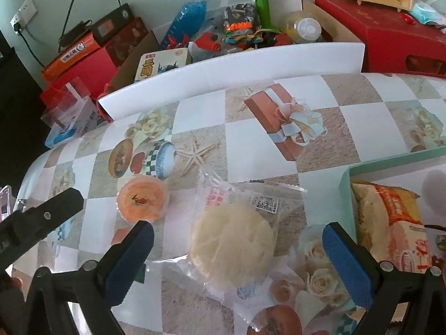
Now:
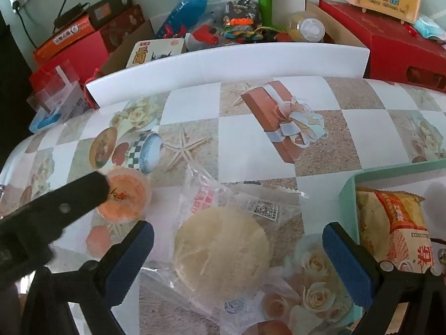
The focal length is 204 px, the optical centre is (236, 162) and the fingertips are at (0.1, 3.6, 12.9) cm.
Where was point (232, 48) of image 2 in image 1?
[233, 56]
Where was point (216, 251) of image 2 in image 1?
[225, 243]
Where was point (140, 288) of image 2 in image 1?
[163, 280]
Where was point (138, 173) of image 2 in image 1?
[155, 179]
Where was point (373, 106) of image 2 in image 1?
[371, 100]
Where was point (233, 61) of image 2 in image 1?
[235, 68]
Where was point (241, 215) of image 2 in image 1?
[247, 210]
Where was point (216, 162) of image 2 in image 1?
[225, 164]
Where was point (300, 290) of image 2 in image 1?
[305, 277]
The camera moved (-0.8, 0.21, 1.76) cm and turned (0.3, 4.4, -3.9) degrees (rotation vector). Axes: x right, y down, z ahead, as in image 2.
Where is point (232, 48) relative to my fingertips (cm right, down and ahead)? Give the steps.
Match in image 1: (233, 56)
Lens distortion: too large to triangulate
Depth ≈ 21.0 cm
Right of the camera ≈ -0.4 cm
Down from the camera ≈ -13.2 cm
Offset = (right, down, depth) − fingertips = (-0.4, -13.2, 21.0) − (0.1, 3.6, 12.9) = (-0.5, -16.8, 8.1) cm
Between the fingers? no
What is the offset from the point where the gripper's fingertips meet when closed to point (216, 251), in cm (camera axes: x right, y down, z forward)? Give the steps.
Match in image 1: (225, 243)
Lens distortion: small
Without the rotation = (225, 243) rotated by (-0.3, -4.4, 3.9) degrees = (204, 243)
Shift in x = 204 − 216 = -12 px
Pixels from centre = 204 − 236 = -32 px
Depth = (focal length × move right − pixels from centre × move ahead) ÷ shift = (204 × (-0.8) − (-32) × 1.76) ÷ (-12) = (-163.2 − (-56.32)) ÷ (-12) = -106.88 ÷ (-12) = 8.9 cm
Right of the camera ≈ -0.9 cm
Down from the camera ≈ 4.2 cm
Offset = (right, down, depth) − fingertips = (-0.9, 4.2, 8.9) − (0.1, 3.6, 12.9) = (-1.0, 0.6, -4.0) cm
Between the fingers? maybe
